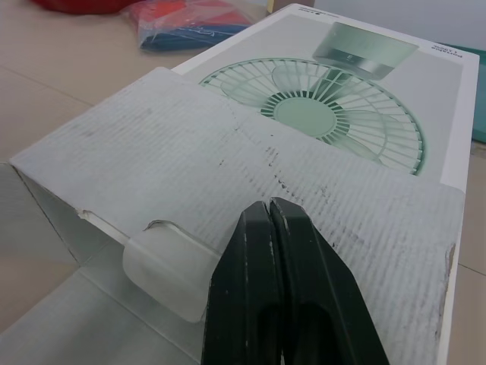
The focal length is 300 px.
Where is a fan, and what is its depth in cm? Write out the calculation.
Position in the image: (342, 109)
Endpoints: (238, 63), (423, 145)
Apparent size = sqrt((423 - 238)**2 + (145 - 63)**2) = 202 px
Actual size ~ 10.5 cm
Distance from the camera = focal length * actual size / apparent size = 300 * 10.5 / 202 = 15.6 cm
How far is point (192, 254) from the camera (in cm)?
9.0
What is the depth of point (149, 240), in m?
0.091
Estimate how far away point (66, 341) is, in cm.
14.4
